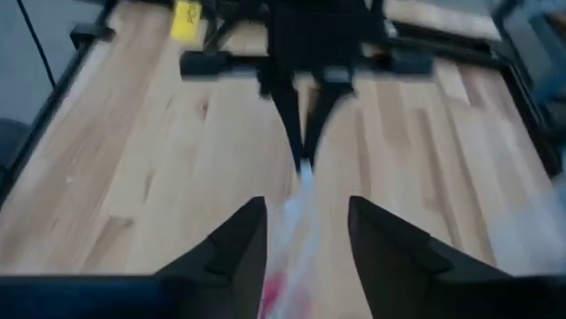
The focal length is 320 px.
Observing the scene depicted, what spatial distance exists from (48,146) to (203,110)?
19.1cm

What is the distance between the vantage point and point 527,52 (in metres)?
1.544

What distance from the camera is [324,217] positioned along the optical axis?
38.9 cm

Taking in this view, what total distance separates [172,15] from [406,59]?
45.4cm

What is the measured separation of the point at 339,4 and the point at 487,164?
42.8 centimetres

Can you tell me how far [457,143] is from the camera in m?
0.498

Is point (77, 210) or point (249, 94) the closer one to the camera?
point (77, 210)

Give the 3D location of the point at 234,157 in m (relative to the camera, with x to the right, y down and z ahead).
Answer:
(-0.064, -0.002, 0.409)

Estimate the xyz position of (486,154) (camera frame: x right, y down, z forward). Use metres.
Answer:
(0.319, -0.008, 0.496)

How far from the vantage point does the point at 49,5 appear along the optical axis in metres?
0.497

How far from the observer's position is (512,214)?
443 mm

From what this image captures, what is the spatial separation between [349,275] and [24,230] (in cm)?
34.9

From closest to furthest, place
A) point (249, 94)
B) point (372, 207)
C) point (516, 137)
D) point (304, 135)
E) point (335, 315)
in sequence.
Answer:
1. point (372, 207)
2. point (304, 135)
3. point (335, 315)
4. point (249, 94)
5. point (516, 137)

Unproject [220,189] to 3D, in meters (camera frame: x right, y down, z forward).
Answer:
(-0.076, 0.037, 0.382)

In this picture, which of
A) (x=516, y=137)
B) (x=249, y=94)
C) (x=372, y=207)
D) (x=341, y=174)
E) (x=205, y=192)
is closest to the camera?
(x=372, y=207)

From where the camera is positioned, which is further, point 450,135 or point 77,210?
point 450,135

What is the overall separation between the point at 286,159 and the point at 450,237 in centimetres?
23.5

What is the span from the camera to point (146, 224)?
34.3 cm

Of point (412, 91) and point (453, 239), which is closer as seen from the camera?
point (453, 239)

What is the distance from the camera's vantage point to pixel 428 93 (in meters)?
0.549

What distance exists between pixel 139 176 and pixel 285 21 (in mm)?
266

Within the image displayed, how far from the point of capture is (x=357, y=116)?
0.489 metres

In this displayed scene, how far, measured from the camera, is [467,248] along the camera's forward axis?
402 mm
